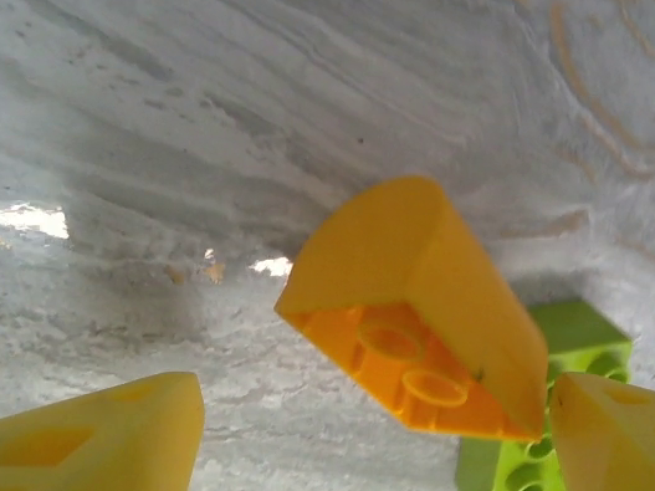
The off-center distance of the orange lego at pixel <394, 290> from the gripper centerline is 0.3 cm right.
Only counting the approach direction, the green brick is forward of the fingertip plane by 1.3 cm.
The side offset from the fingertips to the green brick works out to 3.2 cm right.
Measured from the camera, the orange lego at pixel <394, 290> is 7.3 cm away.
